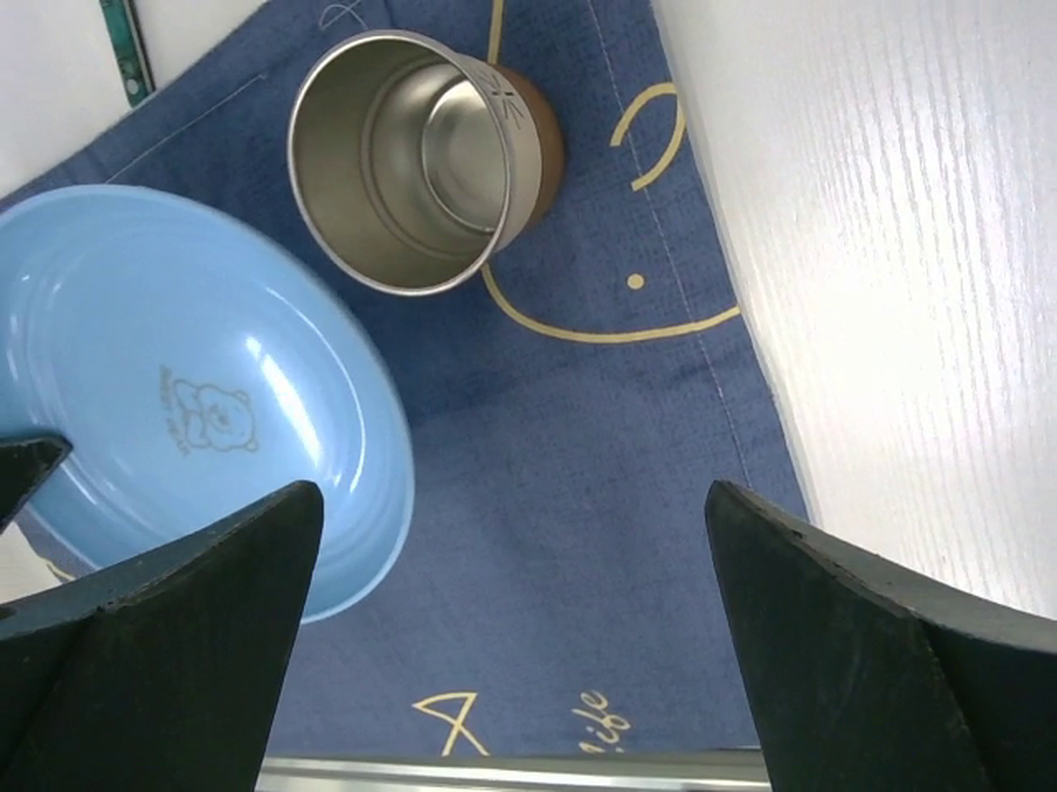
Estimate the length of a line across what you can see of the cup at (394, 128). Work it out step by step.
Real span ≈ 7.6 cm
Opposite edges: (329, 53), (499, 249)
Span in pixels = √((499 − 329)² + (249 − 53)²) = 259 px
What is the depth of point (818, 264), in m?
0.247
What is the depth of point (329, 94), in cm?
20.5
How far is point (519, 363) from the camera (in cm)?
30.0
